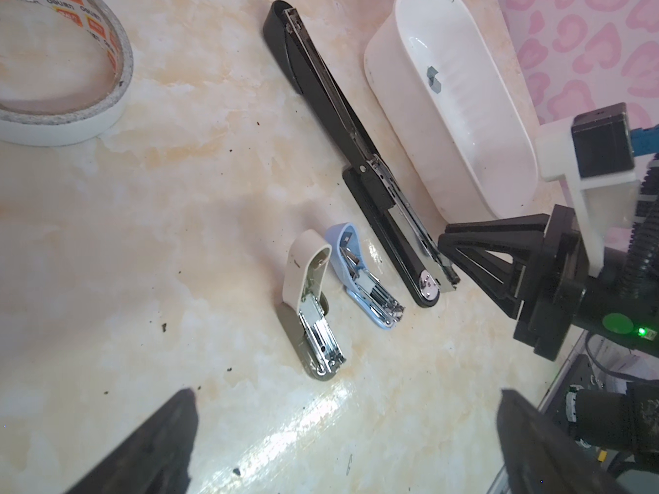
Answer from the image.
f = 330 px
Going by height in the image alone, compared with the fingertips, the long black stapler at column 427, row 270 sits higher.
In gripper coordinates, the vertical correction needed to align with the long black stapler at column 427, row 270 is 4.0 inches down.
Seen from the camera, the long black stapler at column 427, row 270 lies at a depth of 12.9 inches.
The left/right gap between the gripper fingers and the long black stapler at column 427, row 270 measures 3.4 inches right.
